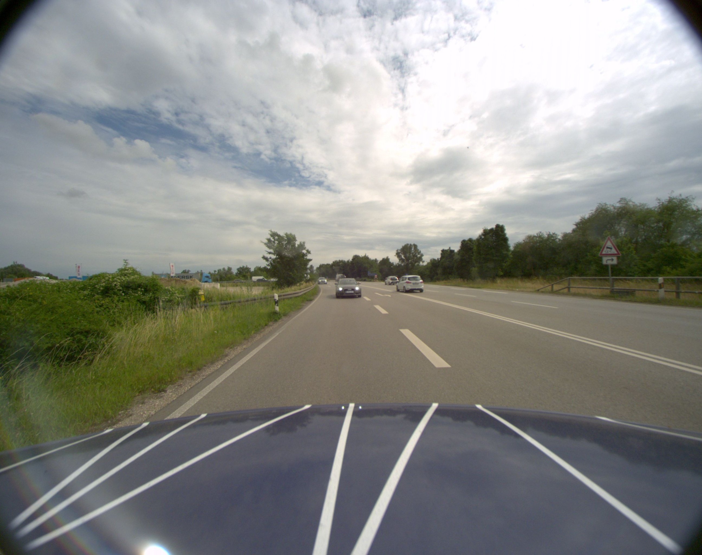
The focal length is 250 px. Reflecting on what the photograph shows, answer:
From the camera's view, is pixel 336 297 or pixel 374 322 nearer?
pixel 374 322

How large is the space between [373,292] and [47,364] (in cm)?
2145

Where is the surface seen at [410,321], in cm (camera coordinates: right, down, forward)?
(208, 148, 889)

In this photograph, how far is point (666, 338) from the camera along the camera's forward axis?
19.3 feet

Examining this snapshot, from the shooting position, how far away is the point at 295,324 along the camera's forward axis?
29.1 ft

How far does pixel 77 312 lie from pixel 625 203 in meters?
46.4

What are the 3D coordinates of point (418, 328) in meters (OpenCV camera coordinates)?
(2.09, 1.50, 7.75)

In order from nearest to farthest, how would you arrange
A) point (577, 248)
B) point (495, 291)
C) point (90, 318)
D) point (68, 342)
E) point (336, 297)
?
point (90, 318), point (68, 342), point (336, 297), point (495, 291), point (577, 248)

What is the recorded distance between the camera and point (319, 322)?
29.8 feet

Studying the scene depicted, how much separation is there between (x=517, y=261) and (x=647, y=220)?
18250mm

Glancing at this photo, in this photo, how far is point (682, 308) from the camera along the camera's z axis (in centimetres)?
951

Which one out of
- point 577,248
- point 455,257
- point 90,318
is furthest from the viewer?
point 455,257

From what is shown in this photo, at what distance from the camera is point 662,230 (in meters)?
26.4

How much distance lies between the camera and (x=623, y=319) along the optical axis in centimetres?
823

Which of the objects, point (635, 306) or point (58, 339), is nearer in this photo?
point (58, 339)

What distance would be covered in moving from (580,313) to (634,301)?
4417 millimetres

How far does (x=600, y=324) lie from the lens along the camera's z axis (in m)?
7.59

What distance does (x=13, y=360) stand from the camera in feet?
13.8

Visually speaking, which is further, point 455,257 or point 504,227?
point 455,257

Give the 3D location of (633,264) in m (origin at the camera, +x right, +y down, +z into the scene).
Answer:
(28.51, -1.61, 25.02)

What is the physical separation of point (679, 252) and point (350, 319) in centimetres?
3190

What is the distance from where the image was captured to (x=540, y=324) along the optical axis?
7802 millimetres

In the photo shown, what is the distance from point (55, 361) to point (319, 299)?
1442 centimetres
